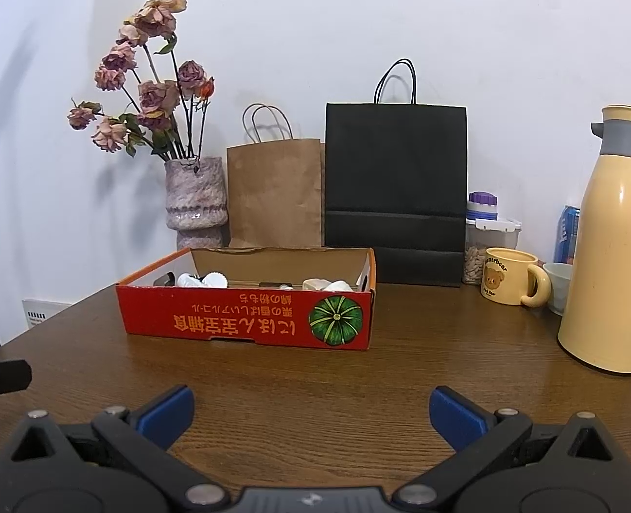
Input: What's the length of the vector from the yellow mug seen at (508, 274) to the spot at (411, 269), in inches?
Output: Roughly 6.9 in in a straight line.
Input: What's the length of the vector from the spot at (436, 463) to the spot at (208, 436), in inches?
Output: Roughly 7.0 in in a straight line.
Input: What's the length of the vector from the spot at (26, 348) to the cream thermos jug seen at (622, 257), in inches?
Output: Roughly 30.0 in in a straight line.
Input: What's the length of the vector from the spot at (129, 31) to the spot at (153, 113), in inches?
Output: Roughly 7.6 in in a straight line.
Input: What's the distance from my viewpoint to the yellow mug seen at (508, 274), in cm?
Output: I'd say 52.0 cm.
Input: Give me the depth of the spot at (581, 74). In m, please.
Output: 0.563 m from the camera.
